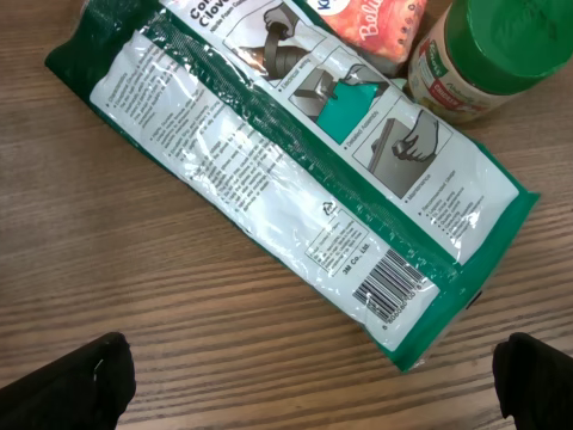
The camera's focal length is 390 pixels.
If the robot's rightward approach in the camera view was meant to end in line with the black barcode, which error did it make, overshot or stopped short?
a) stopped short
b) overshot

a

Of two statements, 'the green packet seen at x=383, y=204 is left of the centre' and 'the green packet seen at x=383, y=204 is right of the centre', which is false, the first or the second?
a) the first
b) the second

a

